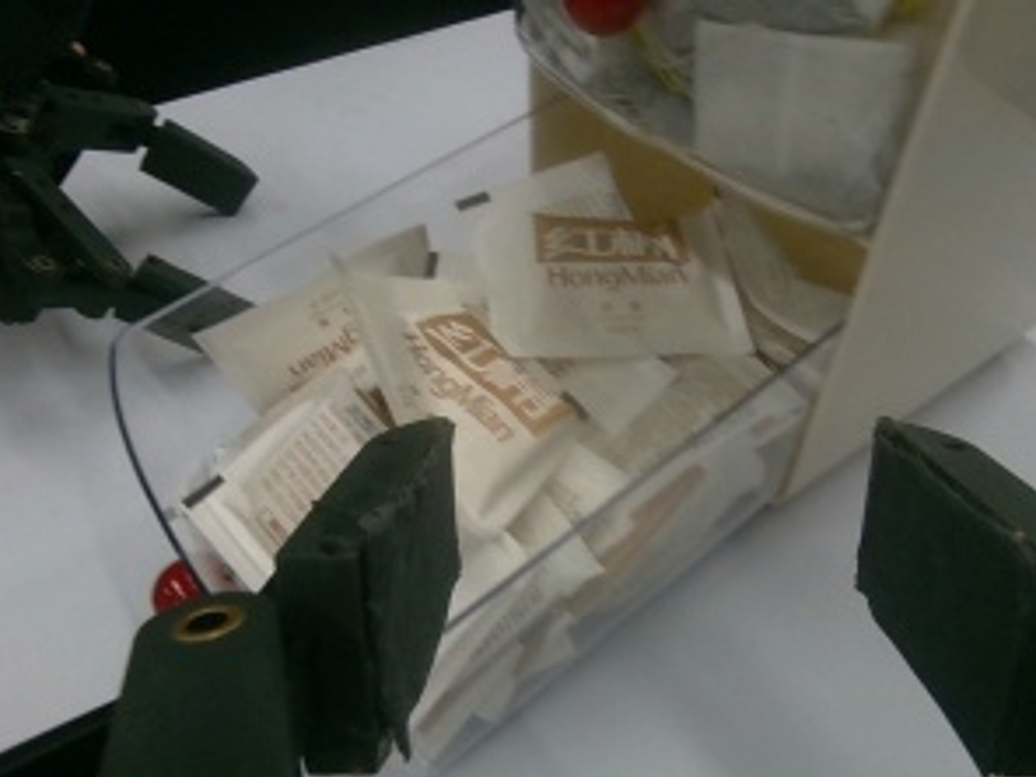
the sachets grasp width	0.07 meters.
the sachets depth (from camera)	0.20 meters.
